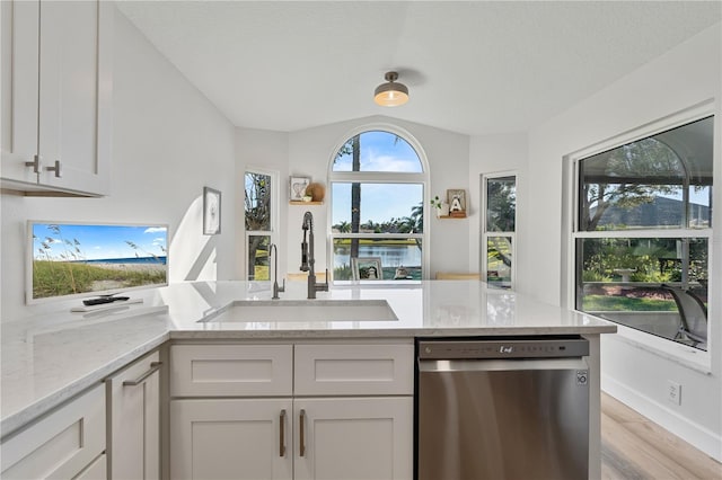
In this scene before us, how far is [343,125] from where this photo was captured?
4434 millimetres

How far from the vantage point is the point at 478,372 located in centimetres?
130

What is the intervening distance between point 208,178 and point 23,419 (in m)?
2.91

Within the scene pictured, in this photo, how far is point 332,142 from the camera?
4422mm

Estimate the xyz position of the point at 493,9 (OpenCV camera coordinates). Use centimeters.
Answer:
(83, -144, 226)

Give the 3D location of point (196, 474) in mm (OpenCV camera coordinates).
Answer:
(-577, 827, 1268)

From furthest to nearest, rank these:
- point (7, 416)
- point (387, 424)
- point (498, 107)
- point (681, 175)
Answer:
1. point (498, 107)
2. point (681, 175)
3. point (387, 424)
4. point (7, 416)

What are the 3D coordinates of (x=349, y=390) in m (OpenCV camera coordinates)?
(-0.04, 0.54, 1.30)

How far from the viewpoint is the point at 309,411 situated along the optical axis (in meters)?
1.28

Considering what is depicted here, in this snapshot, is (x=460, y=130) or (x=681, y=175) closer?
(x=681, y=175)

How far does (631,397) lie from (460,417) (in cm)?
216

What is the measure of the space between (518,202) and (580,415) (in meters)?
3.23

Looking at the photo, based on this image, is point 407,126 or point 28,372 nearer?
point 28,372

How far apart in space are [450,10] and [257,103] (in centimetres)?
199

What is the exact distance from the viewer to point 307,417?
1283mm

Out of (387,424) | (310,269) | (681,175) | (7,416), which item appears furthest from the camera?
(681,175)

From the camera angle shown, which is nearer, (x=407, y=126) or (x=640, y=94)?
(x=640, y=94)

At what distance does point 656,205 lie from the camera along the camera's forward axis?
258 cm

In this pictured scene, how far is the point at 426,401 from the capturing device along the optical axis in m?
1.30

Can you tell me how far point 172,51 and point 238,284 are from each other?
5.55 feet

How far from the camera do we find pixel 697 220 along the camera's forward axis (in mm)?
2262

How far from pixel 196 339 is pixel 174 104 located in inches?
84.7

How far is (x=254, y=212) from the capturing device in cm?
423
